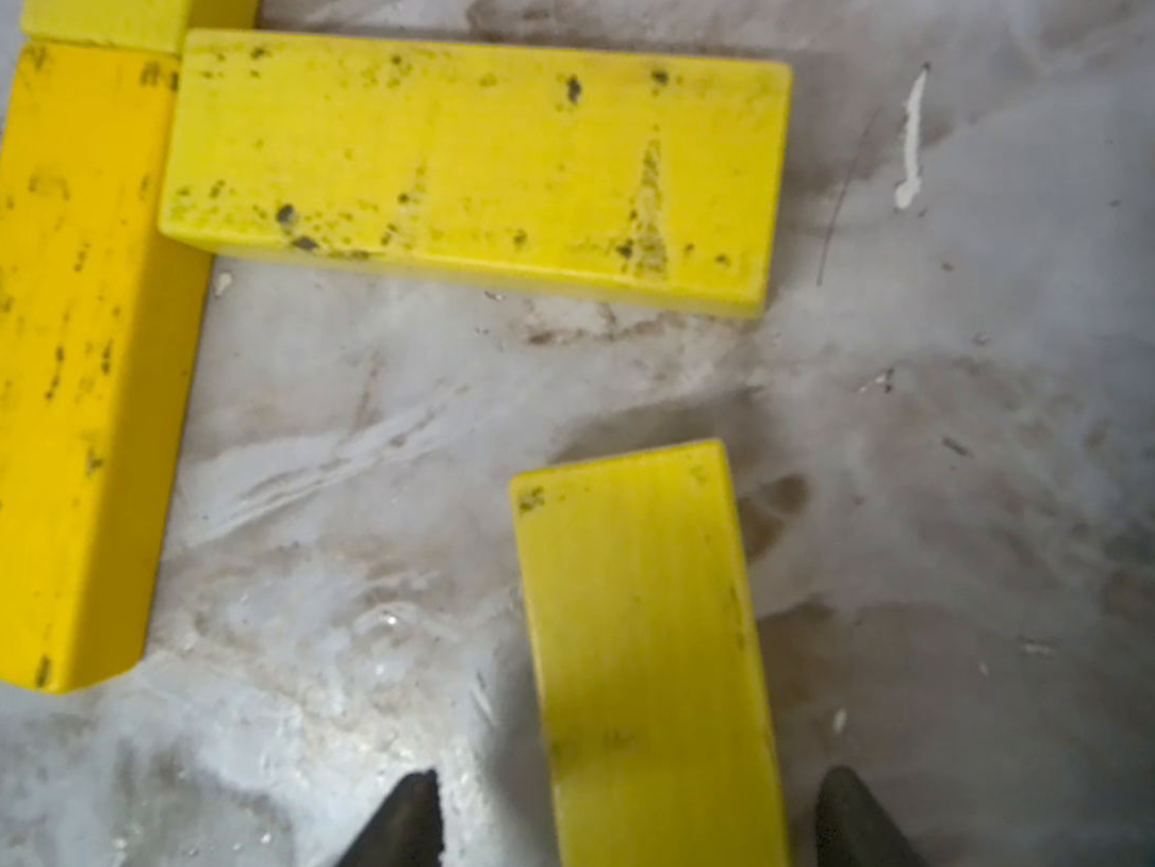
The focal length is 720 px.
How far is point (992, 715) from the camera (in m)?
0.097
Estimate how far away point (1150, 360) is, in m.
0.096
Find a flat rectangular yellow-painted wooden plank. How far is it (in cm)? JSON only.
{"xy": [653, 708], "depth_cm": 8.7}
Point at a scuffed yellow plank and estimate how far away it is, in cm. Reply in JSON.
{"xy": [477, 165], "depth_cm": 9.8}
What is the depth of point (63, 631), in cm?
10.4
